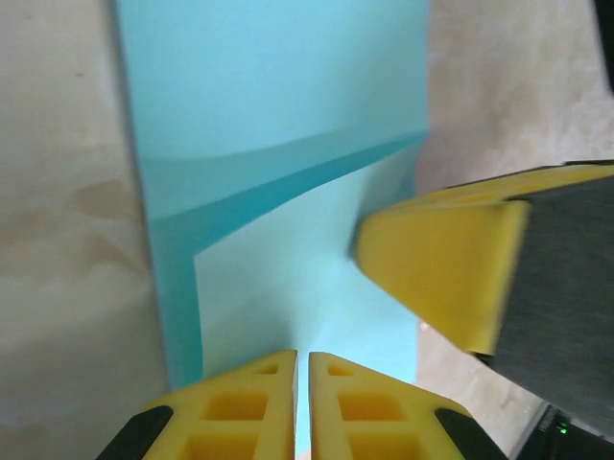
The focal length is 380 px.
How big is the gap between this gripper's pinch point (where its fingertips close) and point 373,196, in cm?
4.9

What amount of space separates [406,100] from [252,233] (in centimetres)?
8.1

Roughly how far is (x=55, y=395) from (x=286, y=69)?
0.087 metres

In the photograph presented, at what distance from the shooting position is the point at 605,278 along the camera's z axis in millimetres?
73

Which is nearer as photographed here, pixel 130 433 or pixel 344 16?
pixel 130 433

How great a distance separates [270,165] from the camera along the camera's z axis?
3.57 inches

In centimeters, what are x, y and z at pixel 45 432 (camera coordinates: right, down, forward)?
(-4.9, 3.9, 7.2)

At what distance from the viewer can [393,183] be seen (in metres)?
0.111

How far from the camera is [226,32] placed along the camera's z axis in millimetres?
81

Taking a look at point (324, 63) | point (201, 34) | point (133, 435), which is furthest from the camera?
point (324, 63)

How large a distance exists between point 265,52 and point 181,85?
0.076ft

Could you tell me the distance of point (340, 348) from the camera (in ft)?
0.352

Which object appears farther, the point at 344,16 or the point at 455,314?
the point at 344,16

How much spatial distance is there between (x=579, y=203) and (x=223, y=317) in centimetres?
7.4

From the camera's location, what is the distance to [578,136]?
0.920 ft

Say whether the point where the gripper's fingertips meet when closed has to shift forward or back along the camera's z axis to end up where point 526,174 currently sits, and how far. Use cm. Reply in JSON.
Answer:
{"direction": "forward", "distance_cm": 1.8}

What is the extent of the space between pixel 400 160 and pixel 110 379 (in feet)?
0.350

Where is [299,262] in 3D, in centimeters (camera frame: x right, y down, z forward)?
(0.0, 0.7, 8.8)

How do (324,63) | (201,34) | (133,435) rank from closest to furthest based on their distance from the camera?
(133,435), (201,34), (324,63)

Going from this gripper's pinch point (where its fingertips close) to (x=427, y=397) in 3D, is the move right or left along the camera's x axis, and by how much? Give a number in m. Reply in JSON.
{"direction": "right", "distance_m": 0.022}

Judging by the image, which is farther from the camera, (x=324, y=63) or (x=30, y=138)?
(x=324, y=63)

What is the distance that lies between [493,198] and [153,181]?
0.072 m

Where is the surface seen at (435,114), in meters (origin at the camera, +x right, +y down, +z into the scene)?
(0.051, -0.045, 0.142)

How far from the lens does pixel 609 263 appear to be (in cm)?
7.2

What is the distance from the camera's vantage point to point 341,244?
0.096 meters

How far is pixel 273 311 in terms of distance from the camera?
0.278 feet

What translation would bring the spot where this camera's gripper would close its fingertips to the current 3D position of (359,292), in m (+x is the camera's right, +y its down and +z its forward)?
(0.016, -0.017, 0.014)
